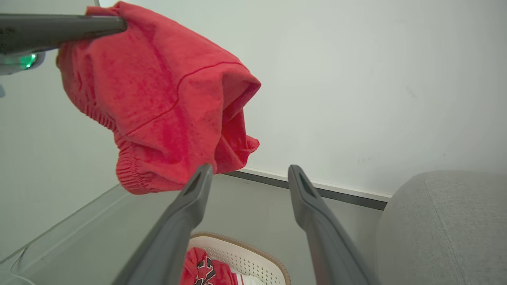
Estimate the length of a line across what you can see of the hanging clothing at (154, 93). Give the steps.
Actual size: about 11.7 cm
Endpoints: (102, 125), (226, 50)
Apparent size = sqrt((226 - 102)^2 + (125 - 50)^2) = 145 px
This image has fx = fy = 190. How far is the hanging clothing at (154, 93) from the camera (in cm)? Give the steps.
Depth = focal length * actual size / apparent size = 190 * 11.7 / 145 = 15.3 cm
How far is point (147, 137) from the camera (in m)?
0.148
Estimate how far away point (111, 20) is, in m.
0.139
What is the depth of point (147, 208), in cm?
84.7
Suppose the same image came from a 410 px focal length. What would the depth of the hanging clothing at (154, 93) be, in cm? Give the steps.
Depth = focal length * actual size / apparent size = 410 * 11.7 / 145 = 33.1 cm
